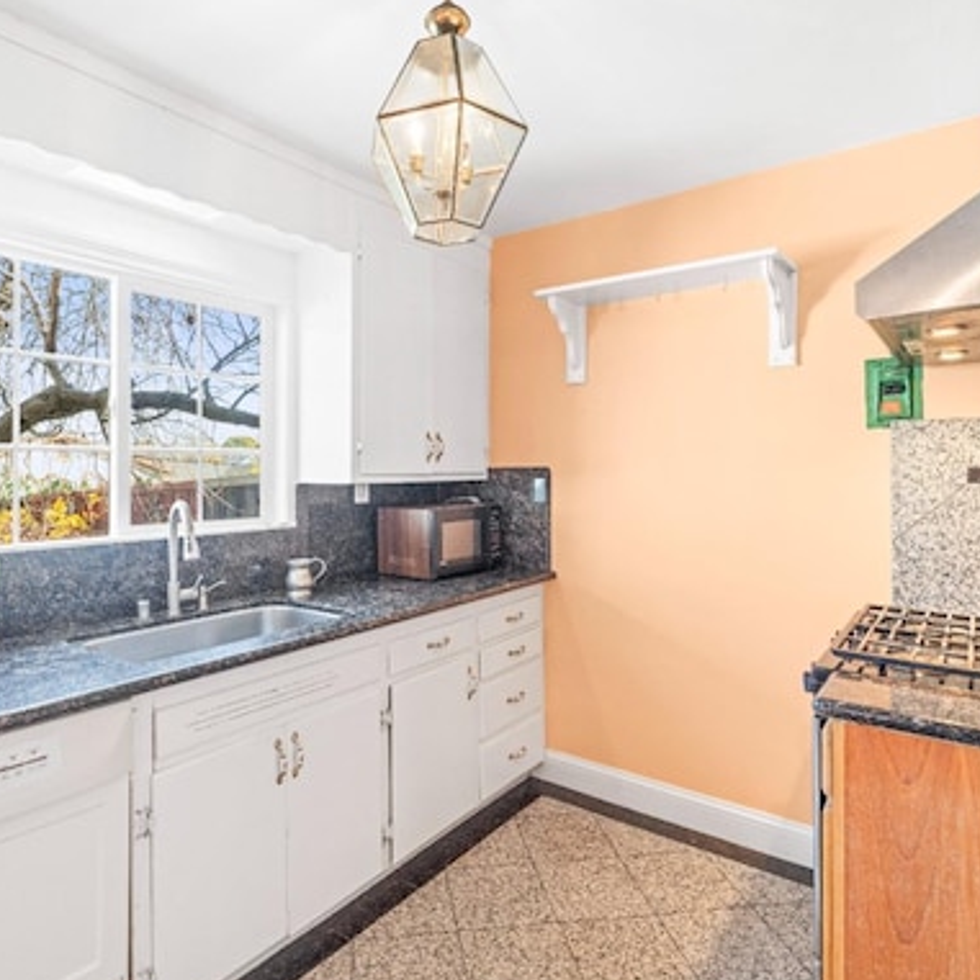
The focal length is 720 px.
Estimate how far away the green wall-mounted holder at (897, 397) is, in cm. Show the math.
Opposite edges: (889, 357), (889, 427)
Real size ≈ 22.2 cm
Size in pixels = 427 - 357 = 70 px
Distance from the camera = focal length * real size / size in pixels = 720 * 22.2 / 70 = 228.3 cm
